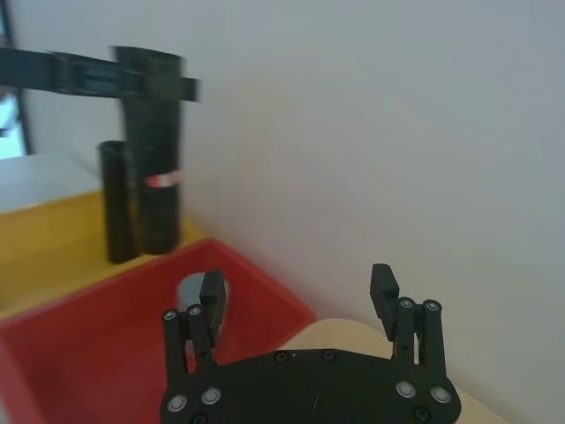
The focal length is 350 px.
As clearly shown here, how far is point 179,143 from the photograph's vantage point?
266 mm

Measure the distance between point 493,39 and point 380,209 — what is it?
159mm

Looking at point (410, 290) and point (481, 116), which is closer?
point (481, 116)

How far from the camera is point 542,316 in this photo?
26.6cm

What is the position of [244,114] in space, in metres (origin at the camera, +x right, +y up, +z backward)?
(-0.048, 0.116, -0.415)

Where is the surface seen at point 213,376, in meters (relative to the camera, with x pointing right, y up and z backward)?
(-0.023, -0.053, -0.110)

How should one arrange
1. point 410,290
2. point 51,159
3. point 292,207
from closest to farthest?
point 410,290 → point 292,207 → point 51,159

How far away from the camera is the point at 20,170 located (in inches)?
24.22

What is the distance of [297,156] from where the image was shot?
0.378m

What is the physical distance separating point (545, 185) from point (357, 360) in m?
0.217

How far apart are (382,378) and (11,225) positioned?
1.574 ft

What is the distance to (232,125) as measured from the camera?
0.433 meters

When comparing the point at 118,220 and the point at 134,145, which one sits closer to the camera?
the point at 134,145

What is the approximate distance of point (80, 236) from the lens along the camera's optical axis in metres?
0.491

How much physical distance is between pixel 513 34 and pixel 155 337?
0.419 meters

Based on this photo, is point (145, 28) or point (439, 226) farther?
point (145, 28)

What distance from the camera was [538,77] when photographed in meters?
0.229

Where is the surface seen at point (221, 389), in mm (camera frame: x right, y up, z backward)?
(-19, -55, -106)

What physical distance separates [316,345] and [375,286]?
0.705ft

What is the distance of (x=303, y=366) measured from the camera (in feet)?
0.367

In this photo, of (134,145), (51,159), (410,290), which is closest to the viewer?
(134,145)

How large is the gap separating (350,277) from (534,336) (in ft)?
0.548

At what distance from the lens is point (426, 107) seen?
279 millimetres
